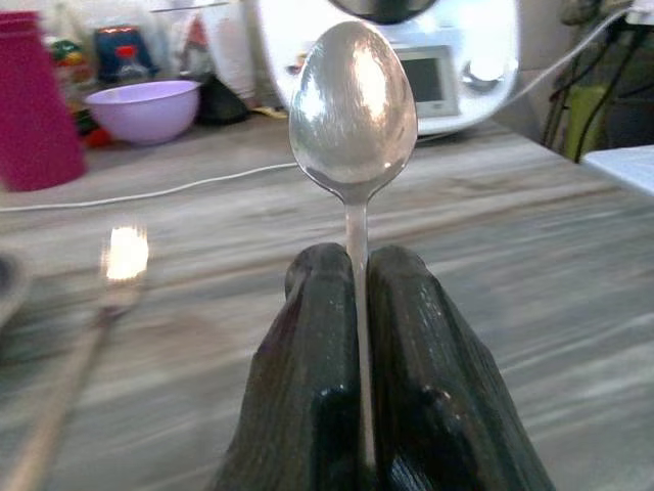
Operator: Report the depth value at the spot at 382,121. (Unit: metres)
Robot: 0.120m.
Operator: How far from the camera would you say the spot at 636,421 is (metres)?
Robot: 0.161m.
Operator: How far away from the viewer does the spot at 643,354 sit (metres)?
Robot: 0.189m.
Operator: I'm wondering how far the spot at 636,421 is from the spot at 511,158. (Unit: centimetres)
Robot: 30.2cm.
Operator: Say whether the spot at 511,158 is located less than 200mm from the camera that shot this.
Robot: Nope.
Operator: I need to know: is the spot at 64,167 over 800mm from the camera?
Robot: Nope.
